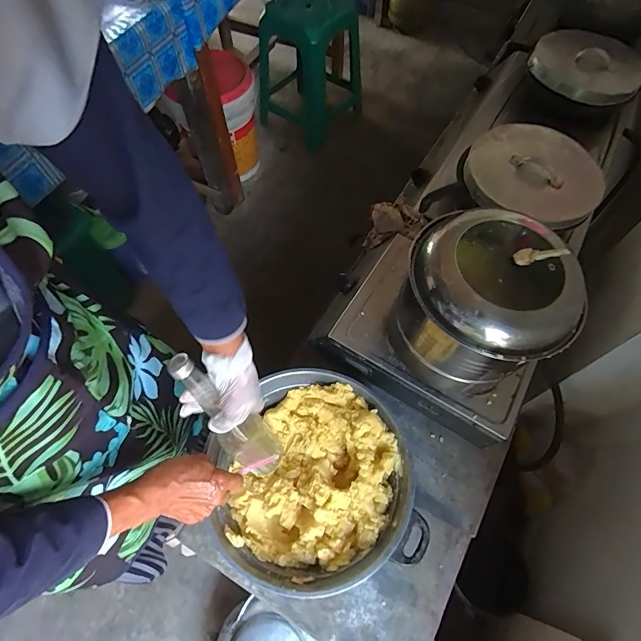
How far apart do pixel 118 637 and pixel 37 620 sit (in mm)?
206

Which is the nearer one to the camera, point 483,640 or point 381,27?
point 483,640

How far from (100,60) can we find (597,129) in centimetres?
102.8

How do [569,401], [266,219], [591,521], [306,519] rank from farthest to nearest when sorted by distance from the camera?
1. [266,219]
2. [569,401]
3. [591,521]
4. [306,519]

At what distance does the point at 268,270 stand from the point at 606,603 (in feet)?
4.770

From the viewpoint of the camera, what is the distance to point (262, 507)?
60.8 centimetres

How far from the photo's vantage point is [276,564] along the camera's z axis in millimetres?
559

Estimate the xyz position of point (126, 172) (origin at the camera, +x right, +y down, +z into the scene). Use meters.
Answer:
(-0.138, -0.106, 0.279)

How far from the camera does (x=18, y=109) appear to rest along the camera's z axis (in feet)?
0.717

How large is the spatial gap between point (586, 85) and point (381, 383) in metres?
0.796

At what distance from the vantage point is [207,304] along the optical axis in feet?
1.324

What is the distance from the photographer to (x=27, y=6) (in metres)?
0.193

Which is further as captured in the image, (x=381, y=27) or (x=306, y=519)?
(x=381, y=27)

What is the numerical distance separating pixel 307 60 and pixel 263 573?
63.16 inches

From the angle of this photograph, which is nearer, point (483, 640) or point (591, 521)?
point (591, 521)

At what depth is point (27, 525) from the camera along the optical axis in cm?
32.2

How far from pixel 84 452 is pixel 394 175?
165.9 centimetres

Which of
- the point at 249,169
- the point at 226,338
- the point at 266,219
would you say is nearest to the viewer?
the point at 226,338

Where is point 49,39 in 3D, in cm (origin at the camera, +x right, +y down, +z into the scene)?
(-14.4, -14.9, 20.8)

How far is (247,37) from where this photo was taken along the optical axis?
6.217 ft

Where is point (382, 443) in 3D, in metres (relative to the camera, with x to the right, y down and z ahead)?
(0.099, 0.197, 0.627)

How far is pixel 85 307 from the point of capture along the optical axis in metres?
0.481

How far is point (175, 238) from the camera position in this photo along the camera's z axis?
0.336m
